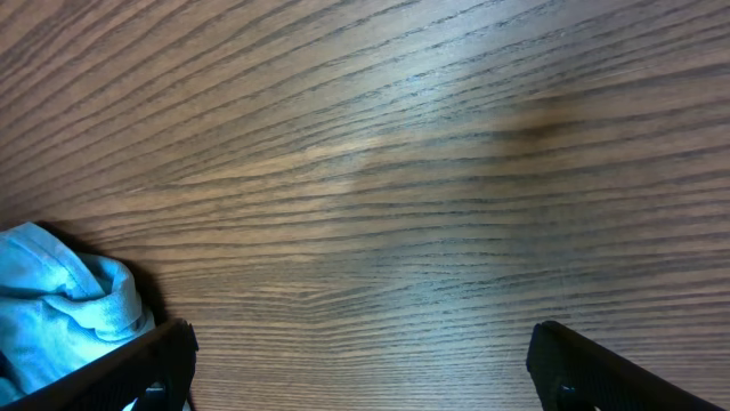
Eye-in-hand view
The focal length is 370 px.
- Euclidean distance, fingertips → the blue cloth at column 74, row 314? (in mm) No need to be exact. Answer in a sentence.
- From the fingertips, the distance to the blue cloth at column 74, row 314 comes to 198 mm.
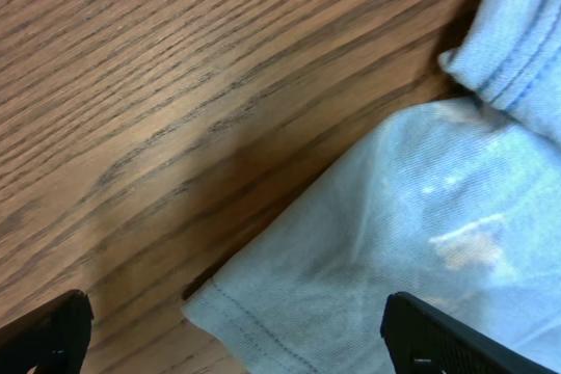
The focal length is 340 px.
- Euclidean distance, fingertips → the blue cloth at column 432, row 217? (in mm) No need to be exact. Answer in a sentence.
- From the fingertips, the distance to the blue cloth at column 432, row 217 comes to 74 mm.
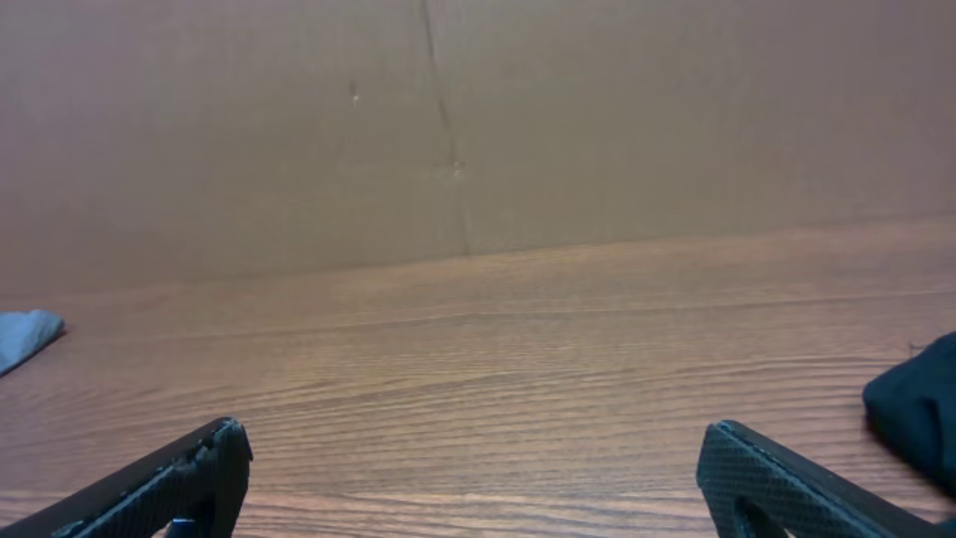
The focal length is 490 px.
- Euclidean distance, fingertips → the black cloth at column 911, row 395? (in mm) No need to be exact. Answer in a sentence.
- From the fingertips, the distance to the black cloth at column 911, row 395 comes to 306 mm.
